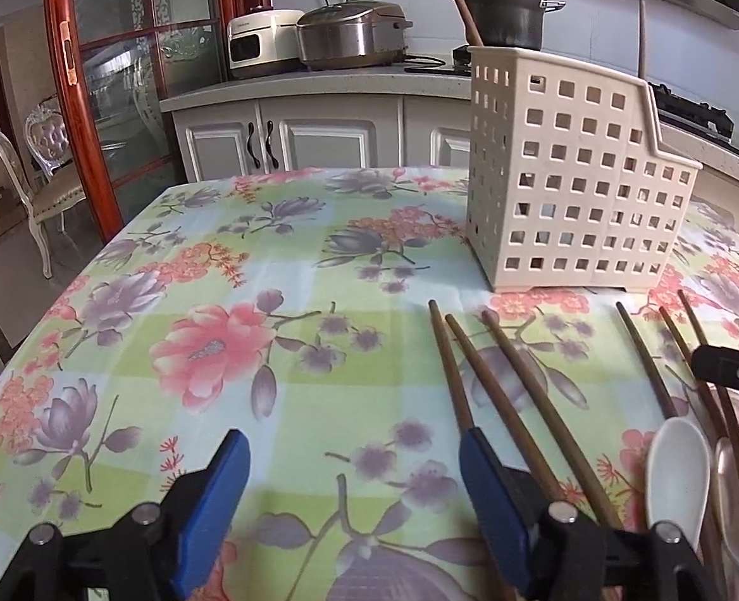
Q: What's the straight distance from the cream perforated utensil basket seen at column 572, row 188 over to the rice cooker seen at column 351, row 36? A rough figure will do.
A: 930 mm.
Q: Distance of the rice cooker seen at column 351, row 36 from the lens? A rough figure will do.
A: 859 mm.
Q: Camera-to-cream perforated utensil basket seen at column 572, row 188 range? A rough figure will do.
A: 197 mm.
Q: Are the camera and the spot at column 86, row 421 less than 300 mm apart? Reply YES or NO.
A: YES.
